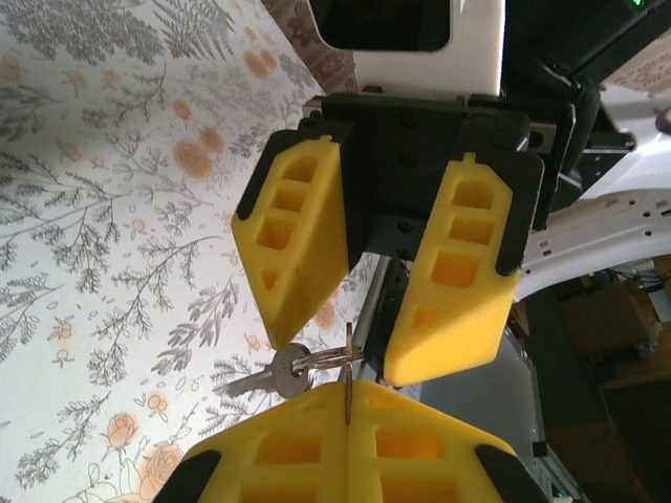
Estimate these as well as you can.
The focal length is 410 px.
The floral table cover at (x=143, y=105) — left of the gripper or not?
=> Yep.
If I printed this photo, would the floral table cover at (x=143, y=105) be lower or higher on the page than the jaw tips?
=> Higher.
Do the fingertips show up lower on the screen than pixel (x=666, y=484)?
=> Nope.
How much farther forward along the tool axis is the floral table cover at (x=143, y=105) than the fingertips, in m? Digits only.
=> 0.31
